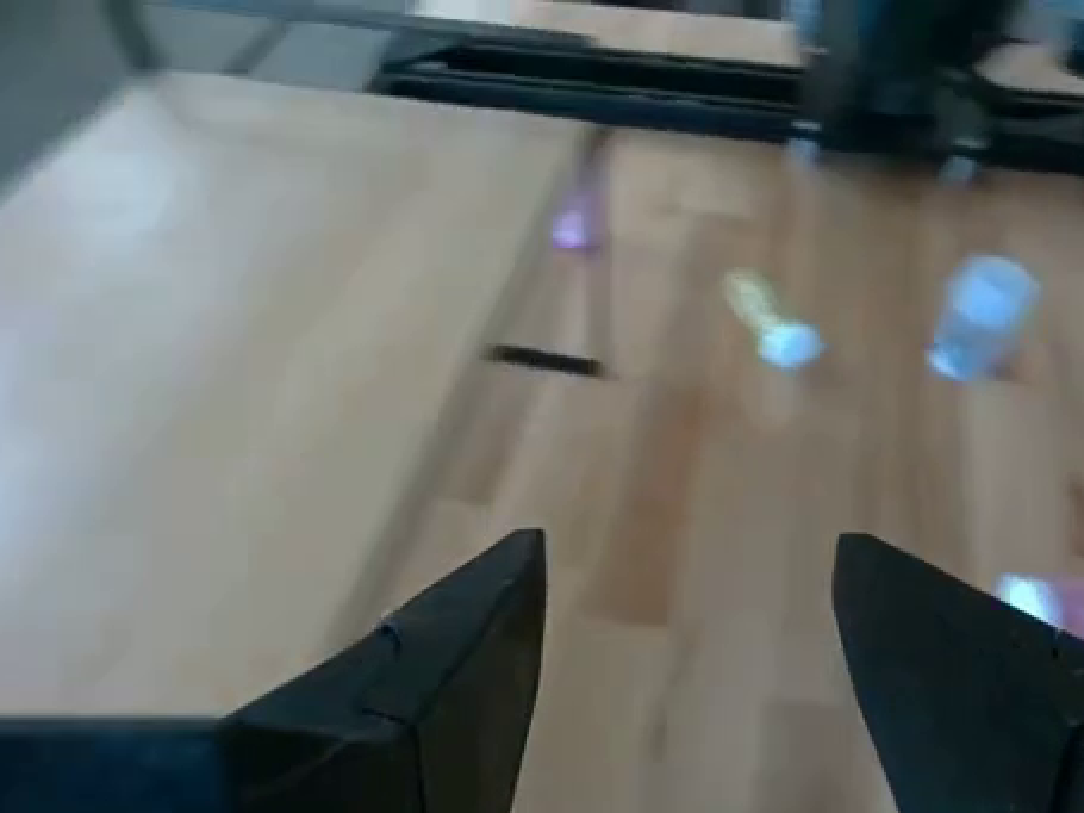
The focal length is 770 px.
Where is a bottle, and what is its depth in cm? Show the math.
Pixel: (992, 287)
Endpoints: (951, 375), (1008, 259)
Apparent size = √((1008 - 951)² + (375 - 259)²) = 129 px
Physical size ≈ 6.5 cm
Distance = focal length · physical size / apparent size = 770 · 6.5 / 129 = 38.8 cm
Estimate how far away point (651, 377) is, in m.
0.412
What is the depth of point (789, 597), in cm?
33.4
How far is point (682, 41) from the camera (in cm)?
61.0
